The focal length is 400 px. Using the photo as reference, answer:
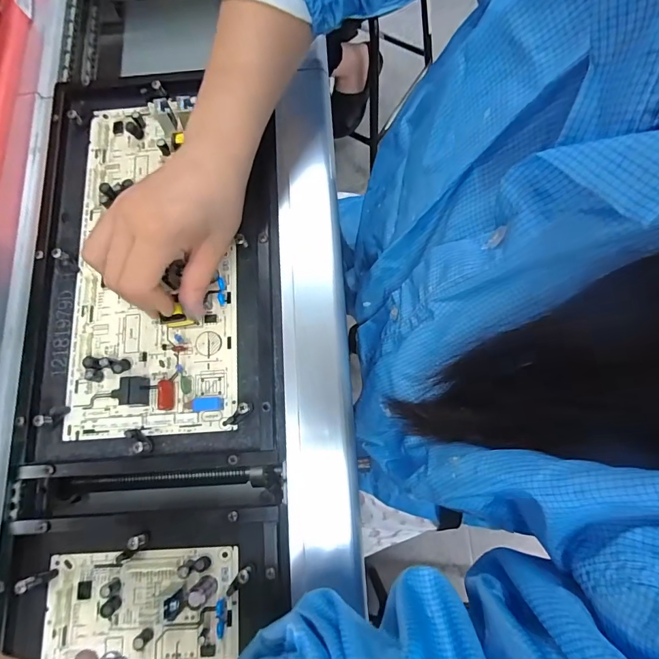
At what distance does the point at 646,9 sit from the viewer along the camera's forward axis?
5.54 inches

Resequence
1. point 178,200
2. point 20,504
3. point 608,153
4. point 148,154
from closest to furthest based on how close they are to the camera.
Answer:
point 608,153, point 178,200, point 20,504, point 148,154

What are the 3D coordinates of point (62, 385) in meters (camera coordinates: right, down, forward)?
(-0.204, 0.043, 0.300)

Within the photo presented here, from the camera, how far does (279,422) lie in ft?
0.94

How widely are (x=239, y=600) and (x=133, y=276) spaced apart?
8.71 inches

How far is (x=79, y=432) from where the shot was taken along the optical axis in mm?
290

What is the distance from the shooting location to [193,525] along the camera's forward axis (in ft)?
0.87

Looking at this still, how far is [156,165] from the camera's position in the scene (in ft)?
1.15

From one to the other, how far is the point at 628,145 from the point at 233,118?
22.2 centimetres

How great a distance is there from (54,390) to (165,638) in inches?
7.55

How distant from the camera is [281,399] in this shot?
0.965 ft

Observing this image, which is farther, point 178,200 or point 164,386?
point 164,386

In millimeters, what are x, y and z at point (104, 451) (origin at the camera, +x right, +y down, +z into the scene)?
(-165, 90, 287)

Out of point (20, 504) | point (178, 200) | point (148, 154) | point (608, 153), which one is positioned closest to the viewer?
point (608, 153)

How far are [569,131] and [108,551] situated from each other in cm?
35.8

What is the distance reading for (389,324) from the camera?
0.31 metres

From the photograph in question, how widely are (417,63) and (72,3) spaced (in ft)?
3.35

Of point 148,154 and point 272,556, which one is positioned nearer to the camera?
point 272,556

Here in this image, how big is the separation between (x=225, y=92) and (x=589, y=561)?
0.32m

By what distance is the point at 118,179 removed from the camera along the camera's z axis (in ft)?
1.13

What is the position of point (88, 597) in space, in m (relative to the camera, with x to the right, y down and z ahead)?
(-0.162, 0.181, 0.259)

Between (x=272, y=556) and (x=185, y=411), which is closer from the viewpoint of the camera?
(x=272, y=556)

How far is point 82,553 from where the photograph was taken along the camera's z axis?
0.27 metres
